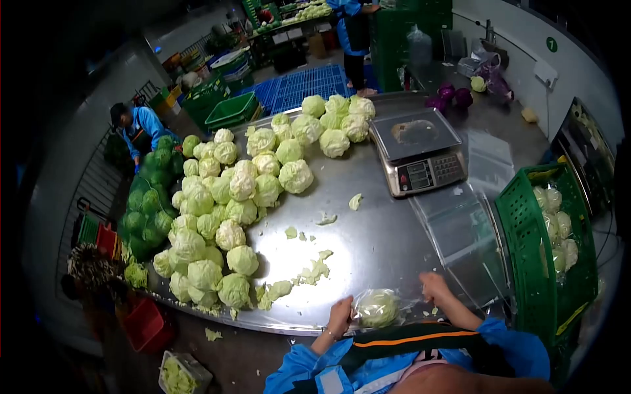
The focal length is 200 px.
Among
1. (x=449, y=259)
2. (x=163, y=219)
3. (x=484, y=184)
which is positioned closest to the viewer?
(x=449, y=259)

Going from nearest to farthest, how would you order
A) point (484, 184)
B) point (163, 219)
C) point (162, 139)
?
point (484, 184) < point (163, 219) < point (162, 139)

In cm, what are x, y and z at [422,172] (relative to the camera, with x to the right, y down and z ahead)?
(37.4, -6.8, 69.0)

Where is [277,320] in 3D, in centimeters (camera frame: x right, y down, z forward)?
(-15.9, 45.8, 59.8)

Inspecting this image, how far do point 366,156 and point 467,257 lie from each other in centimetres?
60.7

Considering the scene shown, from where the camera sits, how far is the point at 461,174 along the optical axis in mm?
673

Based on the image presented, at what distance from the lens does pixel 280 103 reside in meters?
2.870

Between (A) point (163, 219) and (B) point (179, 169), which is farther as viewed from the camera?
(B) point (179, 169)

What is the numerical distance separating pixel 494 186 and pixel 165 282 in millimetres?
1720

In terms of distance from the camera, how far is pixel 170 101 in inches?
207.26

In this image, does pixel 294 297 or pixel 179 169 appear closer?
pixel 294 297

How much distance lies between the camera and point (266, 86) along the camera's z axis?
10.969 ft

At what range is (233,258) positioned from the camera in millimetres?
646

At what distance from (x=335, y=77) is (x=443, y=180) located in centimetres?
295.7

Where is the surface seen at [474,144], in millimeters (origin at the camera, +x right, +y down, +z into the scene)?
(729, -221, 752)

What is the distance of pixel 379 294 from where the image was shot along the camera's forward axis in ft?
1.615

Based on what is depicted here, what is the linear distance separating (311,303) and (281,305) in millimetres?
114

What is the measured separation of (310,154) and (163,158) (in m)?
1.021

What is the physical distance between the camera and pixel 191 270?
1.835ft

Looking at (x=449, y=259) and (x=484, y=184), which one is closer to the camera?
(x=449, y=259)

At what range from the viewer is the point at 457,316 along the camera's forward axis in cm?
31.4

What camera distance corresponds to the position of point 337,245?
2.272 feet

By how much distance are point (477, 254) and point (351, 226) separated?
499 mm
